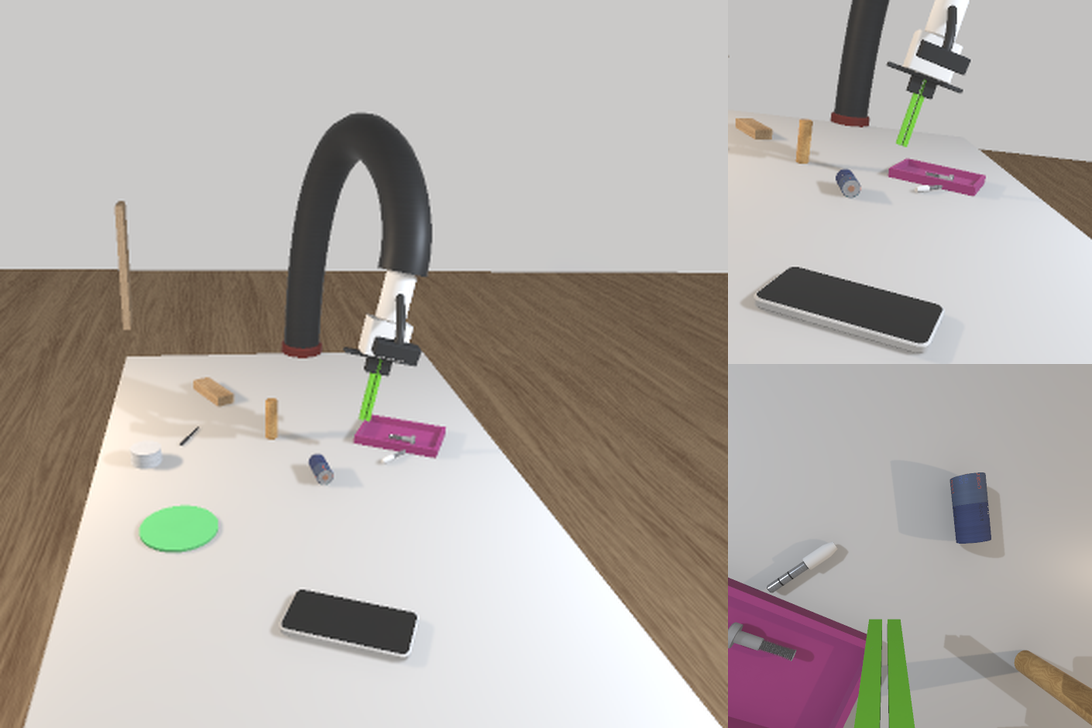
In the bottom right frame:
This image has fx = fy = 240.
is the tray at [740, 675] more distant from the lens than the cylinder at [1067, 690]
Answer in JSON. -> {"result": false}
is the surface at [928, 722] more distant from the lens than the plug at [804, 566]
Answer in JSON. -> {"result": true}
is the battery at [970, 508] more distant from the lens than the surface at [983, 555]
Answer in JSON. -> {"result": false}
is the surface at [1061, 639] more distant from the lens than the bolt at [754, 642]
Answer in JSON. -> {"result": true}
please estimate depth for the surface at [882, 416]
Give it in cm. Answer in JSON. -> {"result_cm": 18.0}
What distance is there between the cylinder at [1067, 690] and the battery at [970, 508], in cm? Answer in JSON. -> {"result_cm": 14.4}
